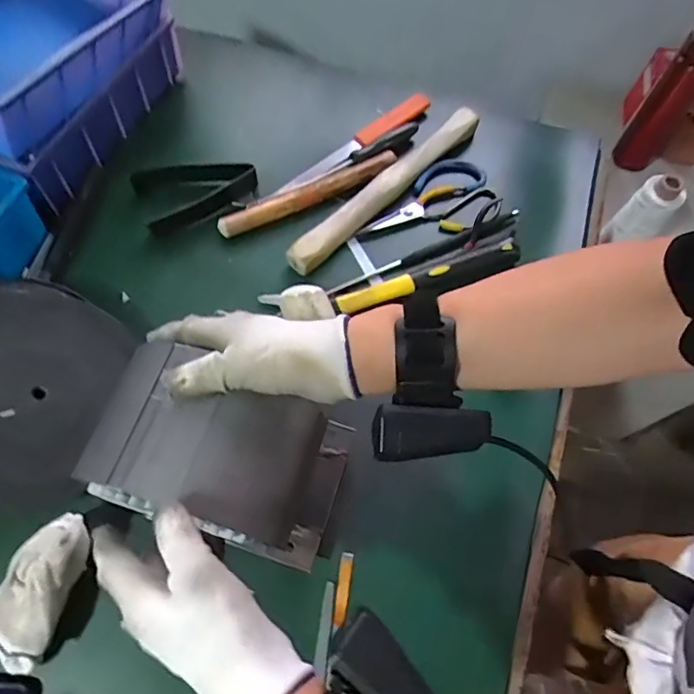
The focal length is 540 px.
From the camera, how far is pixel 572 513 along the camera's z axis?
141.2cm

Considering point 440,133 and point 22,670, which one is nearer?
point 22,670

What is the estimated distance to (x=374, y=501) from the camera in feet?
1.776

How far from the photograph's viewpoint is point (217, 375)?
0.334 m

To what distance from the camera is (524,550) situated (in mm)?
540

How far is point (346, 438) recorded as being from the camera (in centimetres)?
53.3

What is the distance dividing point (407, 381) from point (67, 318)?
373 millimetres

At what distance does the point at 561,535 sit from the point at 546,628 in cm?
55.0

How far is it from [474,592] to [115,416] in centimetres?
37.5

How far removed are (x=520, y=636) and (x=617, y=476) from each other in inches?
42.47

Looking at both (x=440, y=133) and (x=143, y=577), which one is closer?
(x=143, y=577)

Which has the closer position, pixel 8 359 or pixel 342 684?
pixel 342 684

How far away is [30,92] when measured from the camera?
21.16 inches

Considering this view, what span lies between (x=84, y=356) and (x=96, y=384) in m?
0.030

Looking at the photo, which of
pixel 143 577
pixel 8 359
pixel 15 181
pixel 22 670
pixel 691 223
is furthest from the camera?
pixel 691 223

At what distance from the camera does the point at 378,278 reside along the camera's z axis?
25.48 inches

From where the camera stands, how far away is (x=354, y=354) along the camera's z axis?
33.4cm

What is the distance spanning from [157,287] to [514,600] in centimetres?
50.6

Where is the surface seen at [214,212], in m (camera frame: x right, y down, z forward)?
(-0.166, -0.169, 0.682)

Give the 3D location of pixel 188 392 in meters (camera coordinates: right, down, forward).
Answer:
(-0.098, 0.028, 0.337)

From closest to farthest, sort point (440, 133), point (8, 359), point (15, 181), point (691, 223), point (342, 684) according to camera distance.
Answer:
point (342, 684)
point (8, 359)
point (15, 181)
point (440, 133)
point (691, 223)

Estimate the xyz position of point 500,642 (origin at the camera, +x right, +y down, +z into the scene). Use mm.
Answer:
(142, 274, 504)

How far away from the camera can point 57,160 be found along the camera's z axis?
0.610 meters
